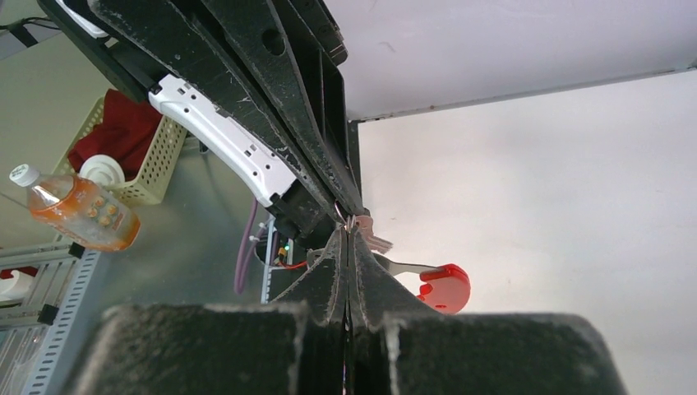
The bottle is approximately 9.3 cm in width.
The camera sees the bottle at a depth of 54.0 cm.
